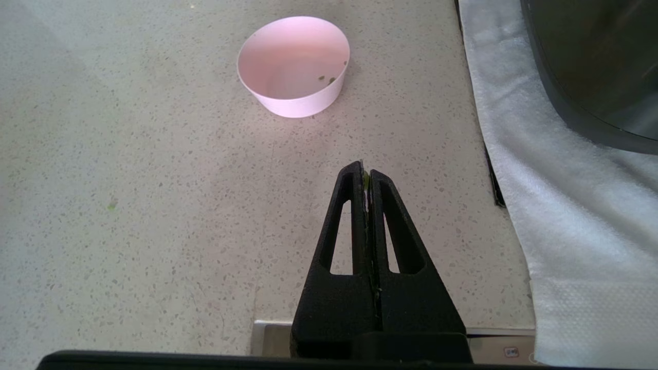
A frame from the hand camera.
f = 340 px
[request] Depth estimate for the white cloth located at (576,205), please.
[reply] About 29.0 cm.
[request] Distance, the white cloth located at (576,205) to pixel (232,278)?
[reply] About 31.0 cm.
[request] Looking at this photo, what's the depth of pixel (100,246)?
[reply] About 32.7 cm.
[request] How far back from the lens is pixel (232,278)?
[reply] About 30.2 cm.
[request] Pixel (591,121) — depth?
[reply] About 25.6 cm.
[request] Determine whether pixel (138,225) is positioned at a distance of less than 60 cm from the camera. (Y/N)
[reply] Y.
